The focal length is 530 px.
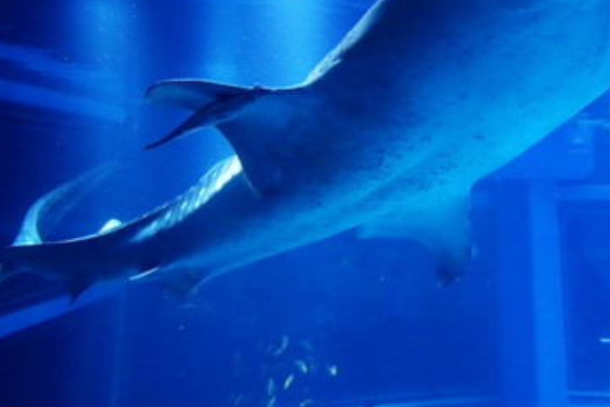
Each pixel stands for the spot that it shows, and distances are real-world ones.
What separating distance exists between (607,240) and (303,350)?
304 inches

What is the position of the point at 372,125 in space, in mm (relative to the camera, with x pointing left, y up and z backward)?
(-327, 368, -2479)

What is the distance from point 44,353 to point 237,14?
23.8 ft

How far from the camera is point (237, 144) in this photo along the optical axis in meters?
2.82

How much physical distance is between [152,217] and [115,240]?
349mm

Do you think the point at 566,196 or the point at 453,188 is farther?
the point at 566,196

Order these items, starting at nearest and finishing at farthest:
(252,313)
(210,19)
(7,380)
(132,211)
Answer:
(7,380) → (210,19) → (252,313) → (132,211)

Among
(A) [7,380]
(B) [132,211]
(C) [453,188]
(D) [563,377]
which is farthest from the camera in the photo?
(B) [132,211]

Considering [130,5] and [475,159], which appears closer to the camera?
[475,159]

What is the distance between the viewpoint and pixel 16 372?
8.31 m

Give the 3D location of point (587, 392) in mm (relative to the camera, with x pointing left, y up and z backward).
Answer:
(-5753, -3857, -10258)

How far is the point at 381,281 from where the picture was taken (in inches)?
535

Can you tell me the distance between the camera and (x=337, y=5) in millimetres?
10842

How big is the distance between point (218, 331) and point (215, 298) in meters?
0.87

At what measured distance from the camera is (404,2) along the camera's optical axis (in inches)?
71.6

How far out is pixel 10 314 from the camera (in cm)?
718

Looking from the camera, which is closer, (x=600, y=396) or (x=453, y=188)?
(x=453, y=188)

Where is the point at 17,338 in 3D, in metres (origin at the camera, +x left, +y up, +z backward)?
(3.96, -1.89, -8.20)

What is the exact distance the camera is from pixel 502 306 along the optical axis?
1025 cm

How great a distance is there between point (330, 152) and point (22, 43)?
11.9 meters

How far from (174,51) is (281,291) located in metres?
6.71

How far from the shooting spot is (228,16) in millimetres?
11489

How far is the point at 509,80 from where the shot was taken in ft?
6.83
